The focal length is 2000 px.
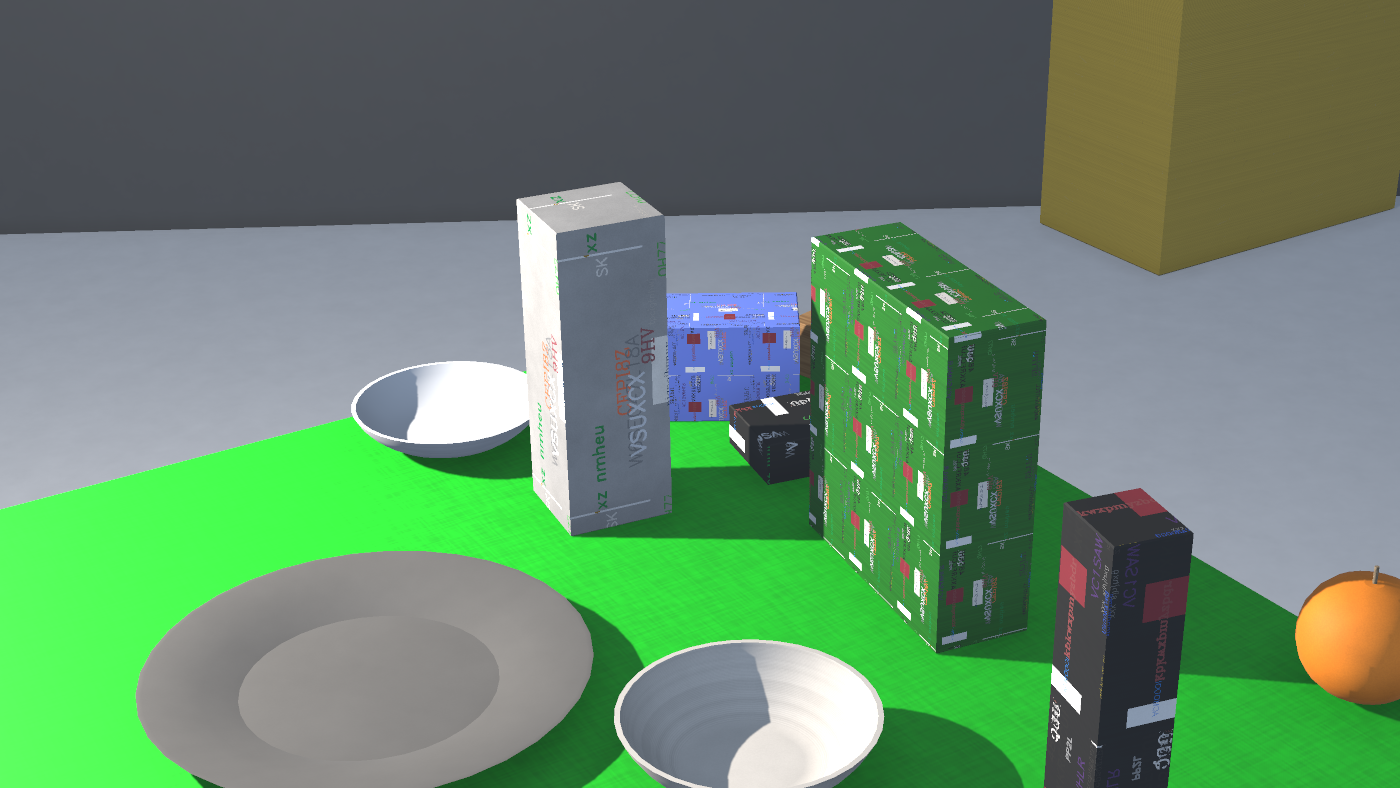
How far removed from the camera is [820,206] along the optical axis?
4341 millimetres

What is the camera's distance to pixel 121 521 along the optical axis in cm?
129.8

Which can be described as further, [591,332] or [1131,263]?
[1131,263]

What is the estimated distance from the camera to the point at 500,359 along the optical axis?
3.67 metres

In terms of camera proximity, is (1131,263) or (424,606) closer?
(424,606)

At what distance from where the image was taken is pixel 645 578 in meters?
1.22

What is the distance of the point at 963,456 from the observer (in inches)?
42.97

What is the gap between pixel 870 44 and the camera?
419.1 centimetres

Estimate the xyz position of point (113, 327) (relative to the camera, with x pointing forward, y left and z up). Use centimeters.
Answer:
(383.6, 112.3, 12.7)

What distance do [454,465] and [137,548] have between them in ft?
0.71

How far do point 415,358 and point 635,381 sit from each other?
8.158ft

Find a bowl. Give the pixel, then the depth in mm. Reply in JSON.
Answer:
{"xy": [444, 408], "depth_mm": 1431}

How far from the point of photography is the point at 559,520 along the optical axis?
128.6cm

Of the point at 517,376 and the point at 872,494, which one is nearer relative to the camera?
the point at 872,494

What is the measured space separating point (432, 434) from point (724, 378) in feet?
0.68

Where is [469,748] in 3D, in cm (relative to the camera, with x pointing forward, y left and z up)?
(104.6, 12.0, -18.5)

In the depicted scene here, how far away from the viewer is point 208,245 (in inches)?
166.25

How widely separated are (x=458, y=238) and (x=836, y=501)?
3.09m
